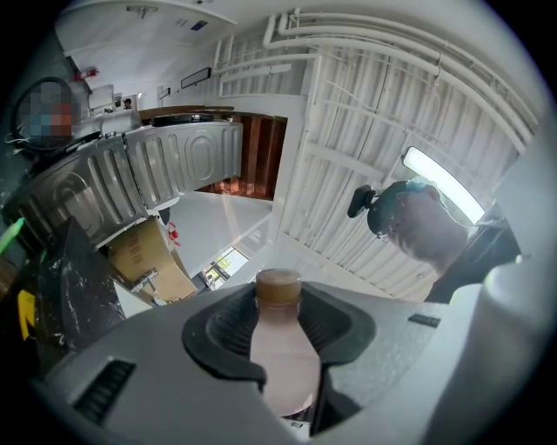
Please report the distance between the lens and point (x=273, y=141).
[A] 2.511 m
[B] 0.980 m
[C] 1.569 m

C

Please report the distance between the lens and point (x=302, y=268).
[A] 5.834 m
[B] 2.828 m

B

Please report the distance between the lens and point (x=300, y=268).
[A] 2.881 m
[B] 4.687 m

A

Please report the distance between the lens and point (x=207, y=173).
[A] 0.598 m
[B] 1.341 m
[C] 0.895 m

C

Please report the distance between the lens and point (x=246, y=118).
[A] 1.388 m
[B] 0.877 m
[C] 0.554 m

A

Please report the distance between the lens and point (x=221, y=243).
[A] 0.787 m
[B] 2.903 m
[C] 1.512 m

C

